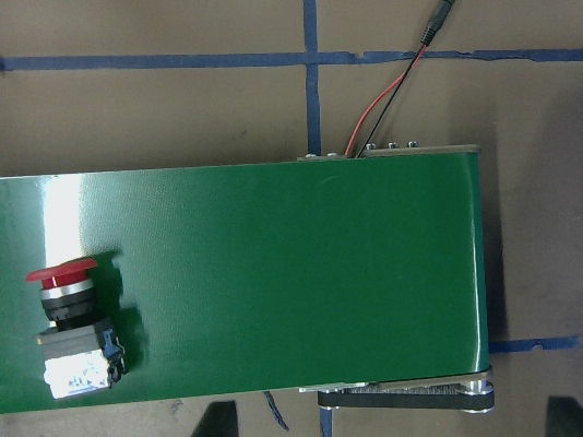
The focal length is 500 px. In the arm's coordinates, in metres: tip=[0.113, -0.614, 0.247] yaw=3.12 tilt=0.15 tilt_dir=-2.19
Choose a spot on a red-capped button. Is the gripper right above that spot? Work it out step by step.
Red-capped button: pixel (69, 273)
Where the gripper would land: (349, 322)
Error right in the image ≈ -0.173 m
Error up in the image ≈ 0.038 m
Image right, in the arm's axes = (cos(yaw), sin(yaw)) = (cos(3.12), sin(3.12)) = (-1.000, 0.022)
Image up, in the arm's axes = (-sin(yaw), cos(yaw)) = (-0.022, -1.000)
Move = error right × image right + error up × image up = -0.173 × (-1.000, 0.022) + 0.038 × (-0.022, -1.000) = (0.172, -0.042) m
New position = tip + move = (0.113, -0.614) + (0.172, -0.042) = (0.285, -0.656) m
Length of the move = √(0.172² + (-0.042)²) = 0.177 m
Lined up (within 0.02 m)? 0.177 ≥ 0.02, so no
